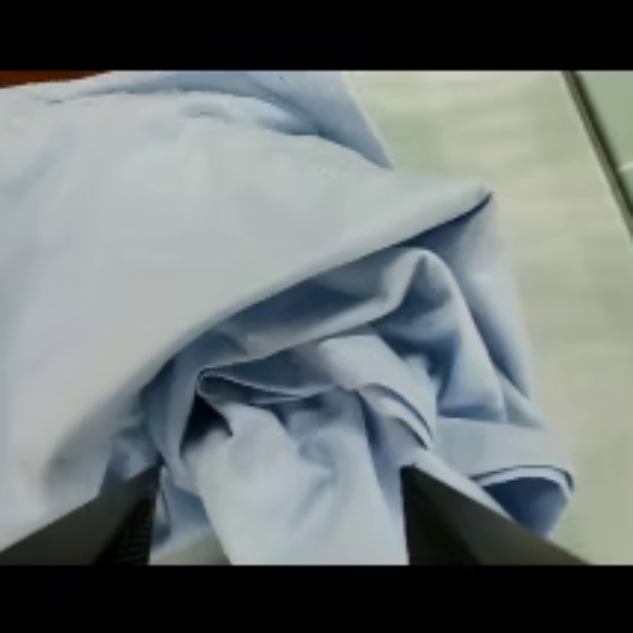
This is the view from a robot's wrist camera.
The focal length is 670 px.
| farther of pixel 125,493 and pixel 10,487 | pixel 10,487 |
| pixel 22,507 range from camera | 10.0 inches |
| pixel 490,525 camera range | 6.0 inches |
